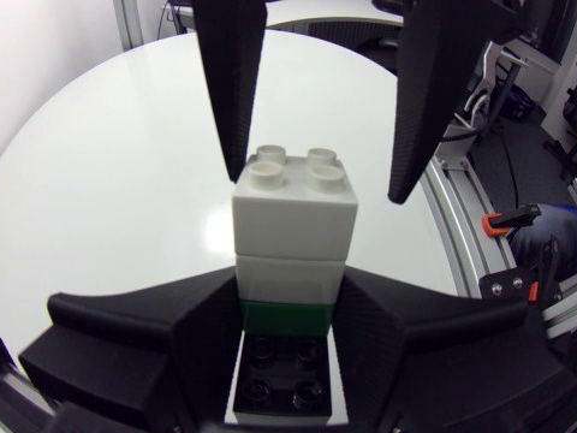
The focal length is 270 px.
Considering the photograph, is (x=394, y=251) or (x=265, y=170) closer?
(x=265, y=170)

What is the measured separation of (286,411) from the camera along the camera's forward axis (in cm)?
7.0

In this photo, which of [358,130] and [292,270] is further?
[358,130]

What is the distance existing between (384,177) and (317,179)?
31.2cm

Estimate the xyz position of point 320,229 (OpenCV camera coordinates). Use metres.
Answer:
(0.009, 0.003, 0.073)

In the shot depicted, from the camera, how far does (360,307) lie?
0.213 feet

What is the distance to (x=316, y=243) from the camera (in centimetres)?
7.5

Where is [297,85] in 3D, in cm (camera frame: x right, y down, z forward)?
(1.8, -24.7, 47.7)

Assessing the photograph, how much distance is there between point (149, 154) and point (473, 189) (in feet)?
1.508

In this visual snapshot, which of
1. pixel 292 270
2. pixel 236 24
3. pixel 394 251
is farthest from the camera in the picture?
pixel 394 251

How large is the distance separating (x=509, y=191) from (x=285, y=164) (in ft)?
6.092

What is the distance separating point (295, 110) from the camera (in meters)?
0.432

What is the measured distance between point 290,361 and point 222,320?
0.033 metres

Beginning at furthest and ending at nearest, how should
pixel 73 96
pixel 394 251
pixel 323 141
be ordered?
pixel 73 96
pixel 323 141
pixel 394 251

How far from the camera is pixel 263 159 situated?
8.5cm

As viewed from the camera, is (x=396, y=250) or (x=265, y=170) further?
(x=396, y=250)

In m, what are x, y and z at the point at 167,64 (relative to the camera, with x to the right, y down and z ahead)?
(-0.290, -0.358, 0.532)

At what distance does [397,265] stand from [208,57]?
0.281 metres

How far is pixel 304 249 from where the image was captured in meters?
0.076

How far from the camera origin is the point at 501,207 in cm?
124.4

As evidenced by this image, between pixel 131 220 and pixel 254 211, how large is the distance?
29.0 centimetres

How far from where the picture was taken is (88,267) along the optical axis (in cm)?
25.6

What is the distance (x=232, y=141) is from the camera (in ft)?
0.246
